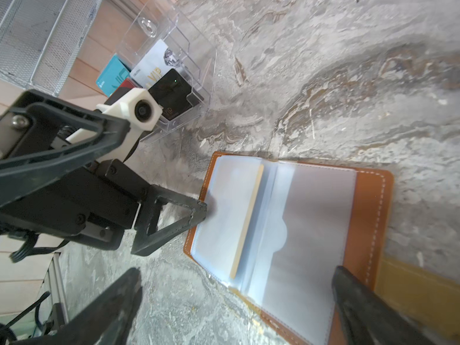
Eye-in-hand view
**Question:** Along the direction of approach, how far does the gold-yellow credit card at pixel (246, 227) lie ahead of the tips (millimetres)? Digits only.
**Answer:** 55

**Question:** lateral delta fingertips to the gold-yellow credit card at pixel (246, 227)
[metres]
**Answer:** right 0.011

